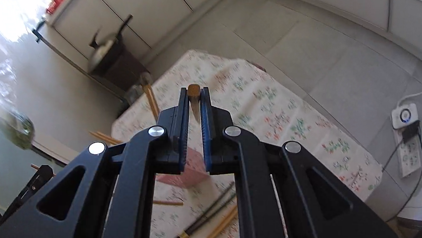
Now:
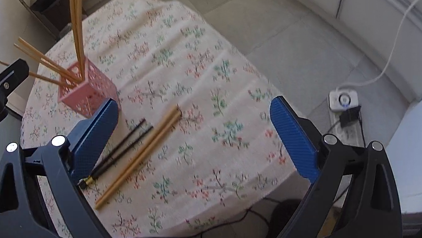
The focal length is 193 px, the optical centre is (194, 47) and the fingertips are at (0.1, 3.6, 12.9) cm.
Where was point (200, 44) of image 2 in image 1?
[274, 106]
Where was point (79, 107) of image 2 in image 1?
[171, 180]
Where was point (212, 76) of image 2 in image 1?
[290, 136]
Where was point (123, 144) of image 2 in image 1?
[215, 205]
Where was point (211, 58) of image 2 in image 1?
[286, 118]
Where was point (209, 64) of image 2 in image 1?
[286, 125]
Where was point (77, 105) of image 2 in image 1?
[169, 179]
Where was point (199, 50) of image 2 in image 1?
[274, 112]
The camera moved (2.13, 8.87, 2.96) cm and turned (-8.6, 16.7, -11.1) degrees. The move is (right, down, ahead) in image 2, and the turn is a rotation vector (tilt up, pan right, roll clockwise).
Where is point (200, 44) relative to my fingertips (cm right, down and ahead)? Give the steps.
In image 1: (274, 106)
Lens distortion: too large to triangulate
Estimated depth ≈ 38.0 cm
Right of the camera ≈ 1.0 cm
Down from the camera ≈ -0.4 cm
Offset = (right, down, depth) - fingertips = (1.0, -0.4, 38.0) - (0.1, 3.6, 12.9) = (0.9, -4.0, 25.1) cm
Between the fingers? no
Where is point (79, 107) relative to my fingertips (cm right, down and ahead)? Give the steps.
In image 1: (171, 180)
Lens distortion: too large to triangulate
Estimated depth ≈ 28.2 cm
Right of the camera ≈ -20.2 cm
Down from the camera ≈ 10.5 cm
Offset = (right, down, depth) - fingertips = (-20.2, 10.5, 28.2) - (0.1, 3.6, 12.9) = (-20.3, 6.9, 15.3) cm
Between the fingers? no
